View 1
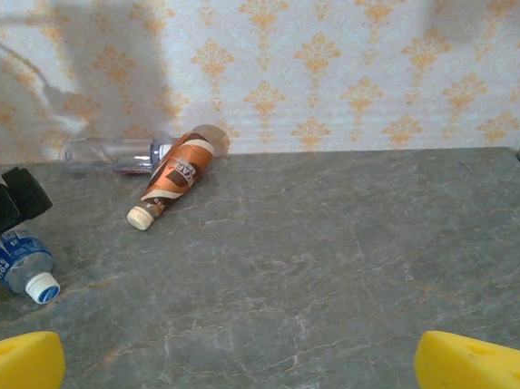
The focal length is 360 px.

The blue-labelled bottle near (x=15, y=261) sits 405 mm from the camera.
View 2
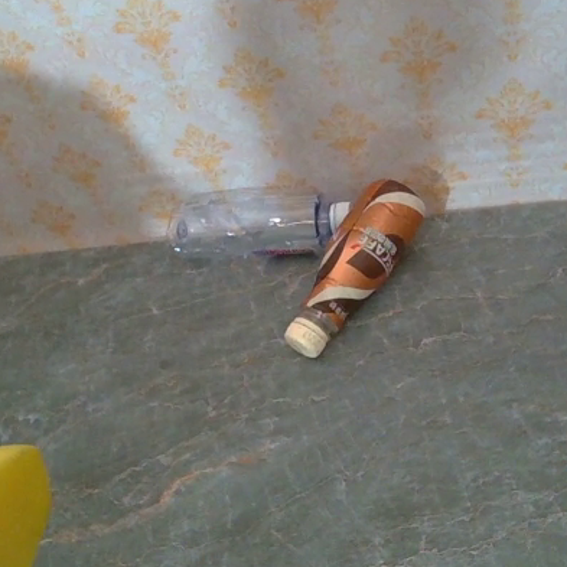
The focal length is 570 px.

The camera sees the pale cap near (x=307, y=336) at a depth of 436 mm.
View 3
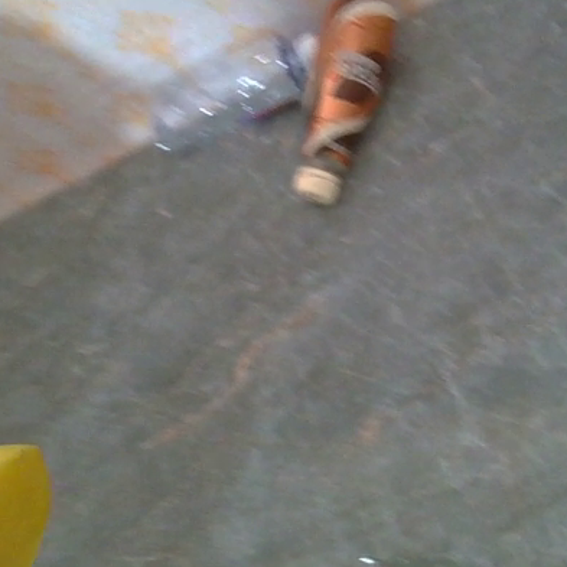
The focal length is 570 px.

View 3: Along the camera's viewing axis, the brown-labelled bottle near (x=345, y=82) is 423 mm out.
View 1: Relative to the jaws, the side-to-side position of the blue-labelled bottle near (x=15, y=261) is 256 mm left.
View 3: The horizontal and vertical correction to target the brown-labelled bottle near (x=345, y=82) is 14 mm right and 6 mm up.
